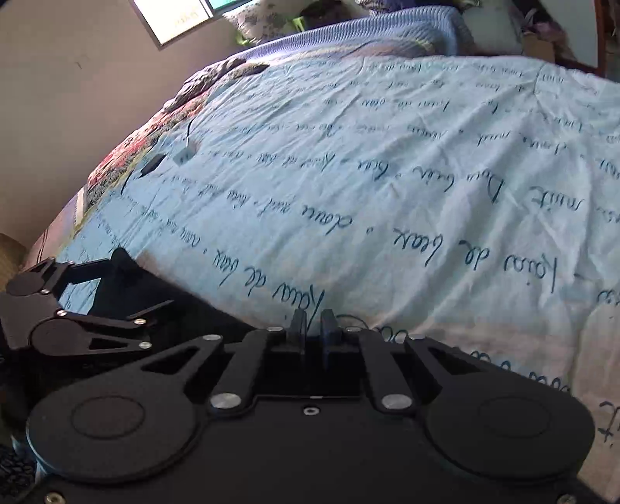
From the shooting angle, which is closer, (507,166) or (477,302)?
(477,302)

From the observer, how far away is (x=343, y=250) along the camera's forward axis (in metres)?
0.211

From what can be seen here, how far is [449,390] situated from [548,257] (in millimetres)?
150

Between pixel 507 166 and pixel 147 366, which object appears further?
pixel 507 166

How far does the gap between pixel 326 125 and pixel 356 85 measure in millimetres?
131

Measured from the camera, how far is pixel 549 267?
0.136m

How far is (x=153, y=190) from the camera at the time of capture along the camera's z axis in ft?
1.486

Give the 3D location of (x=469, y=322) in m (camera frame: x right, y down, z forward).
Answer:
(0.089, 0.040, 0.143)

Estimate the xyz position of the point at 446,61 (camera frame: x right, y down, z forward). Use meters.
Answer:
(0.214, -0.307, 0.351)

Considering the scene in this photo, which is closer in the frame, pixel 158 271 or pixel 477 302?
pixel 477 302

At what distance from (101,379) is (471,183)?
9.80 inches

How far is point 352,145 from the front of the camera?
0.963 feet

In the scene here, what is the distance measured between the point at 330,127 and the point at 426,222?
204mm

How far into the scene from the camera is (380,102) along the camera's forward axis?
1.111ft

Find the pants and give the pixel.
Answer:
(186,310)

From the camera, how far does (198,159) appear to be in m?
0.449

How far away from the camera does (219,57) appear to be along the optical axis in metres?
1.890

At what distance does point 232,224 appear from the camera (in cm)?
28.6
